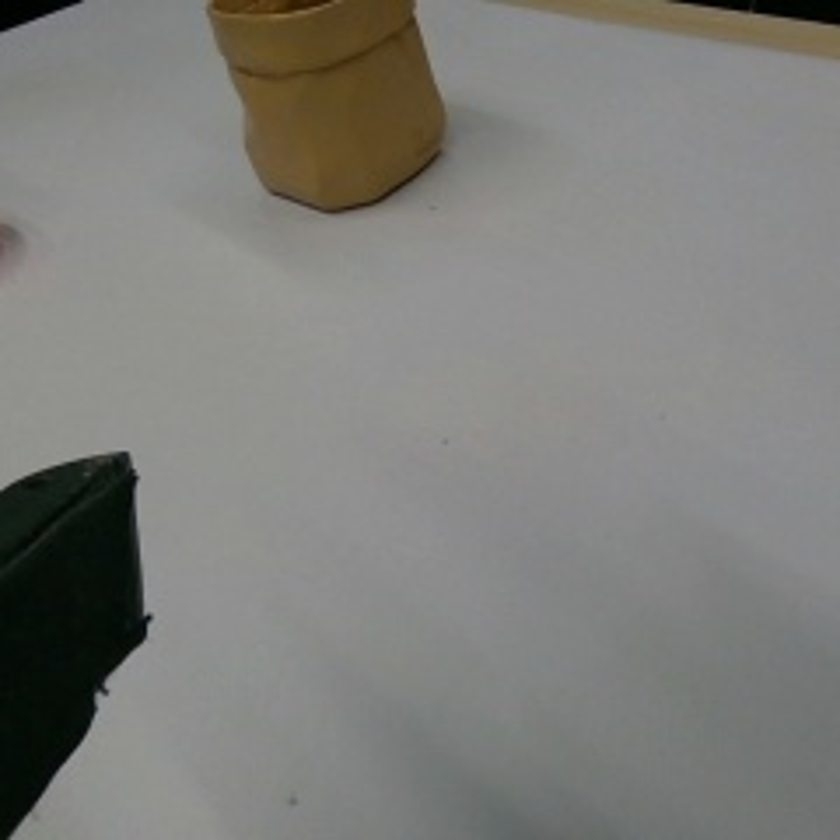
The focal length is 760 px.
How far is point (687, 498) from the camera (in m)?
0.19
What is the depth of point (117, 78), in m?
0.46
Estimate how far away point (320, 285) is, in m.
0.28
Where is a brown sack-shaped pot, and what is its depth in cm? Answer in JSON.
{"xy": [327, 61], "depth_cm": 27.0}
